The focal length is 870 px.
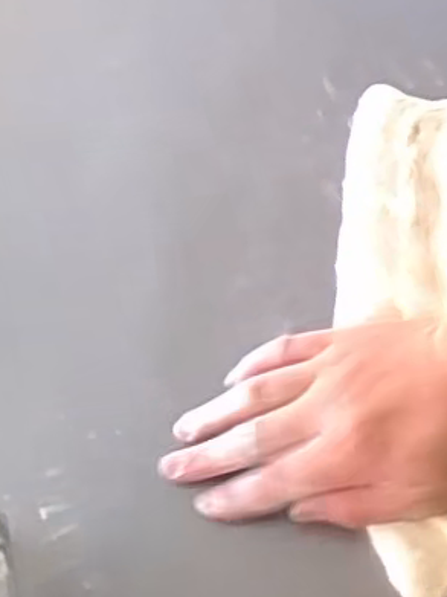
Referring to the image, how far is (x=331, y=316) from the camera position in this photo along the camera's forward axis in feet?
1.75

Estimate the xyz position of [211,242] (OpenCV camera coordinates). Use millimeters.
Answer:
(-8, -38, 576)

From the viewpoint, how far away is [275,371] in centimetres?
48.8

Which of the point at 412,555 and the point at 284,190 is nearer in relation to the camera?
the point at 412,555

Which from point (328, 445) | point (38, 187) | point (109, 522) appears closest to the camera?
point (328, 445)

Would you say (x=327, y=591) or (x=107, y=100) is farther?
(x=107, y=100)

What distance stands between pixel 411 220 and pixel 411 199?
0.059 feet

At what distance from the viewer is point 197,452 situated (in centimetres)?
49.5

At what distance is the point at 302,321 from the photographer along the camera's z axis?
20.99 inches

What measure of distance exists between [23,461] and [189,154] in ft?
0.75

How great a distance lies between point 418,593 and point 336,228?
8.85 inches

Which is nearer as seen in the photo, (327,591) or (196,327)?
(327,591)

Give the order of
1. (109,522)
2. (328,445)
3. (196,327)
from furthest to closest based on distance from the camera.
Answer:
(196,327), (109,522), (328,445)

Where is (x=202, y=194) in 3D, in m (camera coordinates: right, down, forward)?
(-0.014, -0.071, 0.594)

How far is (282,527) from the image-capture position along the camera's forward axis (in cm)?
49.2

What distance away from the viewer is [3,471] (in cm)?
51.3

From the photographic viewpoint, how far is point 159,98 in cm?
63.6

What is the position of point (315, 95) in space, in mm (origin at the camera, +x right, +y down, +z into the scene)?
(66, -147, 617)

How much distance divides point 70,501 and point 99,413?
0.05 metres

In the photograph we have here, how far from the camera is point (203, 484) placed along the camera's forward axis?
496 millimetres

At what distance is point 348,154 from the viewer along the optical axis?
579 millimetres

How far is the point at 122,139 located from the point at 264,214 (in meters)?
0.12

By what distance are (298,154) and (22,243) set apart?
0.19 meters
